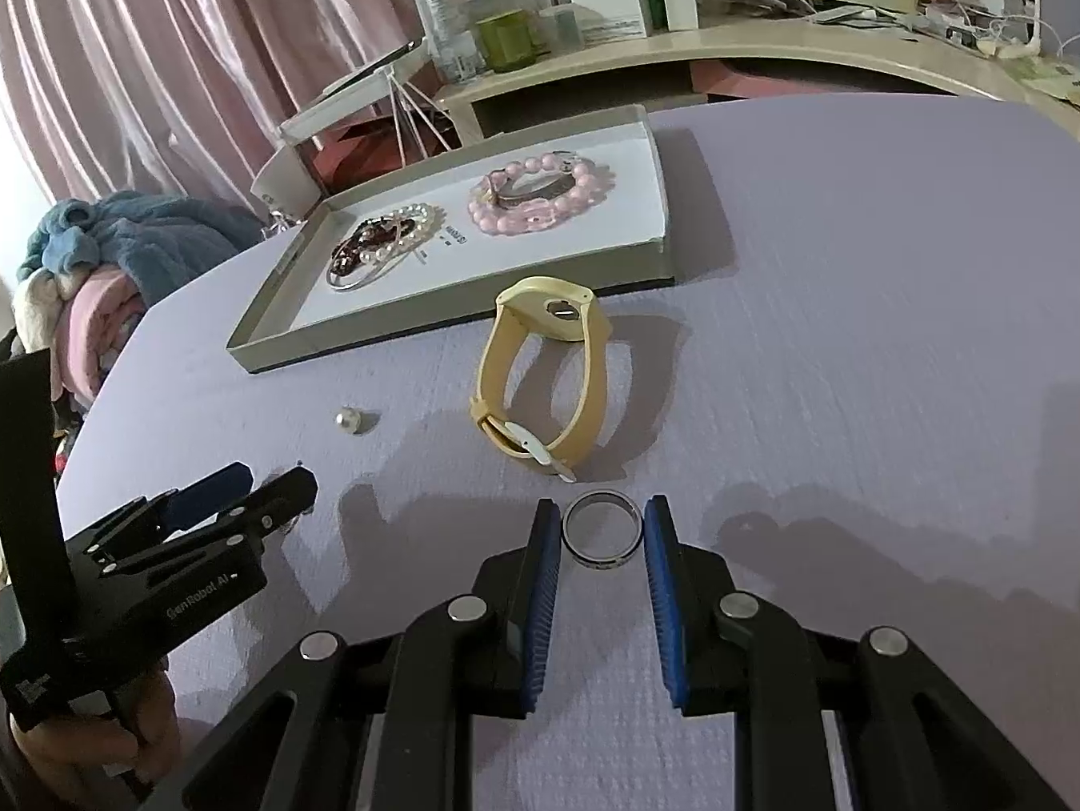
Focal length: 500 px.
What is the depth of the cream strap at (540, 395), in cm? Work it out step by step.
Actual span: about 7.1 cm
Endpoints: (524, 459), (569, 283)
Span in the image = sqrt((569 - 524)^2 + (459 - 283)^2) = 182 px
Depth = focal length * actual span / span in the image = 500 * 7.1 / 182 = 19.5 cm
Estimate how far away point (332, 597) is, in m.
0.171
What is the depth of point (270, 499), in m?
0.166
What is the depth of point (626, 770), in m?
0.116
